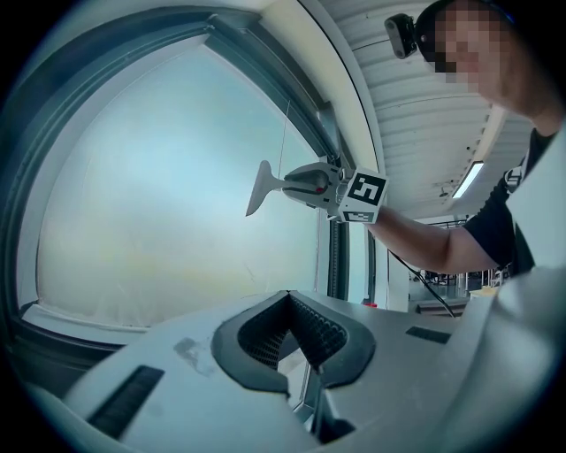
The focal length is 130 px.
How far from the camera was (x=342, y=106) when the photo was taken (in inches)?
36.34

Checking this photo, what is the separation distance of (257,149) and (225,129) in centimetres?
10.6

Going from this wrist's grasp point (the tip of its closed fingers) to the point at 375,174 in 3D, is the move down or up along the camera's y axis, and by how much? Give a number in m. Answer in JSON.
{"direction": "up", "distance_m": 0.137}

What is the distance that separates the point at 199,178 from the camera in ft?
0.748

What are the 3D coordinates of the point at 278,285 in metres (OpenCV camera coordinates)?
(-0.019, 0.172, 0.364)

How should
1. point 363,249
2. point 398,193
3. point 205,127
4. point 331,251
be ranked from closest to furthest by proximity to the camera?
point 205,127 < point 331,251 < point 363,249 < point 398,193

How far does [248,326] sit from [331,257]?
542 millimetres

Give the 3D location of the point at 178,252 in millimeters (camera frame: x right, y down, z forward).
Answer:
(-180, 46, 189)

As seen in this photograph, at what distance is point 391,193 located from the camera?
241.1 cm

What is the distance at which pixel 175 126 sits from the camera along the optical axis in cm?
18.4

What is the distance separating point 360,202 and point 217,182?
10.82 inches

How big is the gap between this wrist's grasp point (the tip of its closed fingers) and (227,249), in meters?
0.198

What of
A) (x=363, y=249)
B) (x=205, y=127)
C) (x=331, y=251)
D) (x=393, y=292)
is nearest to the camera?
(x=205, y=127)

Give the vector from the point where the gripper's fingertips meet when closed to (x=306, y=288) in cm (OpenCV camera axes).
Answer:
(7.4, 19.0, 37.1)

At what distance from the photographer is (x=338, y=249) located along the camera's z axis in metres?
0.561

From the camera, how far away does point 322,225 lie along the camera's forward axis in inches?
23.72

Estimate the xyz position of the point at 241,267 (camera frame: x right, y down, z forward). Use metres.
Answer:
(-0.096, 0.094, 0.283)

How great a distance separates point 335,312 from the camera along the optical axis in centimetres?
6.9

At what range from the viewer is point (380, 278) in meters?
2.347

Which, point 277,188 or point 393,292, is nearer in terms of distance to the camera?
point 277,188

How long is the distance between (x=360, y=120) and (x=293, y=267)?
1497mm

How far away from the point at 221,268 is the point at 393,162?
101.25 inches

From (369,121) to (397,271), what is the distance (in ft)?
8.961

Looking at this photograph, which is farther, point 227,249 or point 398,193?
point 398,193

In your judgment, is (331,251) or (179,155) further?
(331,251)

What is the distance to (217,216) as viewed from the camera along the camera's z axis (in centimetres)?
25.2

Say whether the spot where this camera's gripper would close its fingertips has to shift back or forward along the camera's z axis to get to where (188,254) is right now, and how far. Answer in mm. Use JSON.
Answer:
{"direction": "forward", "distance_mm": 92}
